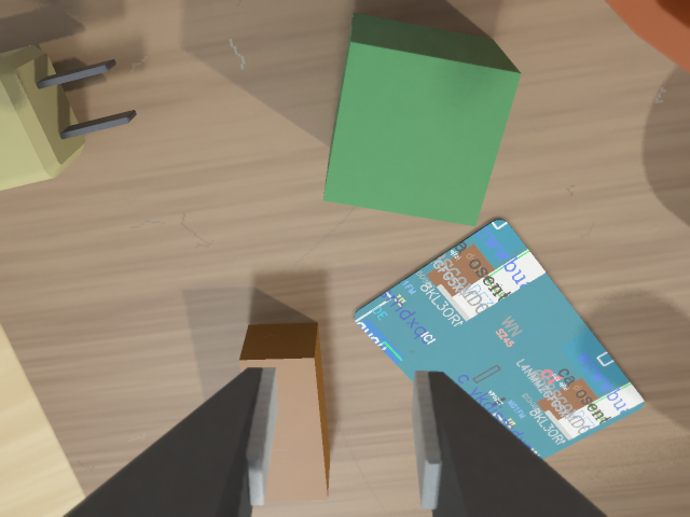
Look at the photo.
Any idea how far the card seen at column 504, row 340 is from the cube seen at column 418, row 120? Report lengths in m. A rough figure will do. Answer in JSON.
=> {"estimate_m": 0.09}
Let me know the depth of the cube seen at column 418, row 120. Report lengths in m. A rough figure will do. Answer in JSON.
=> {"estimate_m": 0.14}
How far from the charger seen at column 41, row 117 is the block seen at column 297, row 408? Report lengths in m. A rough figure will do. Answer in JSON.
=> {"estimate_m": 0.10}
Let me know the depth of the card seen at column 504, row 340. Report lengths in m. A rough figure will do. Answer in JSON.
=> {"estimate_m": 0.21}
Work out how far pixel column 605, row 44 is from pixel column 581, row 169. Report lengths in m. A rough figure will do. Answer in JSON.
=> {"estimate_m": 0.03}
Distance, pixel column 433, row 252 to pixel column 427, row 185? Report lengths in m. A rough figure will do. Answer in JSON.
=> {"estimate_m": 0.05}
